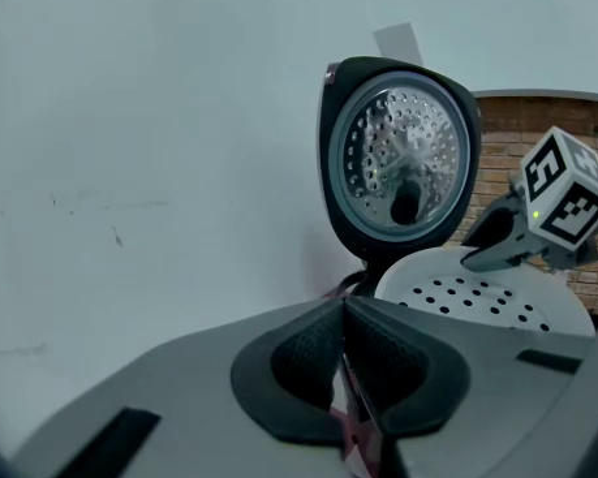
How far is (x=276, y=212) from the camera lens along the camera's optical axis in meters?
0.378

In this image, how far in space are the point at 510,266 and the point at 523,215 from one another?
0.062 metres

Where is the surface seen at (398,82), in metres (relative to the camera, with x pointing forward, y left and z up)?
(0.169, -0.113, 0.188)

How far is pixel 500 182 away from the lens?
1.743 feet

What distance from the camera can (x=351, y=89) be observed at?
0.545 ft

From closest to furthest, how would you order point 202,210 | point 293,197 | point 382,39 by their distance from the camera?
point 202,210 < point 293,197 < point 382,39

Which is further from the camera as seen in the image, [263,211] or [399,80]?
[263,211]

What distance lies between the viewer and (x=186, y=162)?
0.257m

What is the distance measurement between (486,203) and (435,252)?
757mm

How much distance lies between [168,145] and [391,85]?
301 millimetres

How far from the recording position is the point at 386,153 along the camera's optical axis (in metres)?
0.213

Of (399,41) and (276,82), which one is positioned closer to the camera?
(276,82)

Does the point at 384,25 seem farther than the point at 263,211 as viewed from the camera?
Yes

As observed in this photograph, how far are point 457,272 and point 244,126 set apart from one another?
39.6 cm

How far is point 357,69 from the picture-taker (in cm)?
15.5

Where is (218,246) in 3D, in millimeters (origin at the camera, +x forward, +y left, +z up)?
(315, 129, -14)

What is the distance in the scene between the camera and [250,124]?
30.2 cm

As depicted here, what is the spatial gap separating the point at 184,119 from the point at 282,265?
30.8cm

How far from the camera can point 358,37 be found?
1.343 ft

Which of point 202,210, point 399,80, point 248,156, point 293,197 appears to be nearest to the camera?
point 399,80

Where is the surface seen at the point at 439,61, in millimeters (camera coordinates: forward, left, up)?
(441, -520, 683)

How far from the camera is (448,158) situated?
221mm

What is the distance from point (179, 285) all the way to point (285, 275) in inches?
8.09
